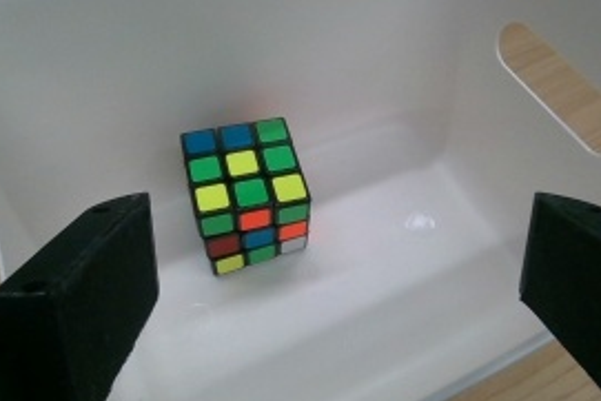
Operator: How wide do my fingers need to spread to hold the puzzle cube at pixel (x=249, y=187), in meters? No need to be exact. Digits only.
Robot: 0.06
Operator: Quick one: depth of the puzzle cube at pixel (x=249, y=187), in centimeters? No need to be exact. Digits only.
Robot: 23
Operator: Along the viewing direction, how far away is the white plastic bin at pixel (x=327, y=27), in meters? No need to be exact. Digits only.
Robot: 0.25
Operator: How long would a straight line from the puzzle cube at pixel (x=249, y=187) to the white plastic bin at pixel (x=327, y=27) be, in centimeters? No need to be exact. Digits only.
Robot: 9
